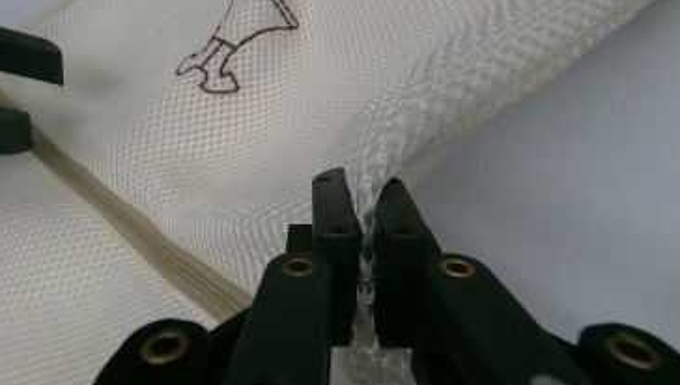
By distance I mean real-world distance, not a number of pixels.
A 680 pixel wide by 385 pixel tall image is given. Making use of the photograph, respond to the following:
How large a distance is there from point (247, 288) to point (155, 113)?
116 mm

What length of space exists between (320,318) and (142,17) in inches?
11.35

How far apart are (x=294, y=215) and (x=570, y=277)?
0.105 m

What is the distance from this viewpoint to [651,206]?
160mm

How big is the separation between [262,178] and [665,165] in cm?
16.6

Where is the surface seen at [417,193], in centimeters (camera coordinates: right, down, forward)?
(3.4, 0.0, 18.0)

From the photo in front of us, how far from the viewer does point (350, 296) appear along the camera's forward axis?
8.6 cm

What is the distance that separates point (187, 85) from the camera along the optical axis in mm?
216

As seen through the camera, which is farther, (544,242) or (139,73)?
(139,73)

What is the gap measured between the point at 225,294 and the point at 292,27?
0.148m

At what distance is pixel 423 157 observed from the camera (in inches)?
4.83

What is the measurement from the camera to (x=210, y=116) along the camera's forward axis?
0.679ft

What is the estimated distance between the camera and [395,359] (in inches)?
3.84

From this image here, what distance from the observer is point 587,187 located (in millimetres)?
169

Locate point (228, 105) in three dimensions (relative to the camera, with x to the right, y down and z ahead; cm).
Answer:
(-5.8, -4.5, 20.9)

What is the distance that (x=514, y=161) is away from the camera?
0.592 feet

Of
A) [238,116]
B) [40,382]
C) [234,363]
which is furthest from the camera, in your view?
[238,116]

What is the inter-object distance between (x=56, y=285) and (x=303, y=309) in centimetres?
16.5

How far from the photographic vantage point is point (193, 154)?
0.200 m

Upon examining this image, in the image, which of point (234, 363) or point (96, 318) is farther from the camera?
point (96, 318)

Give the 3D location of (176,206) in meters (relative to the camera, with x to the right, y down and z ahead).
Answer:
(-0.077, 0.007, 0.187)

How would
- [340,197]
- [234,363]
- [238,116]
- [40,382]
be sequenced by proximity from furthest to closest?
[238,116] → [40,382] → [340,197] → [234,363]
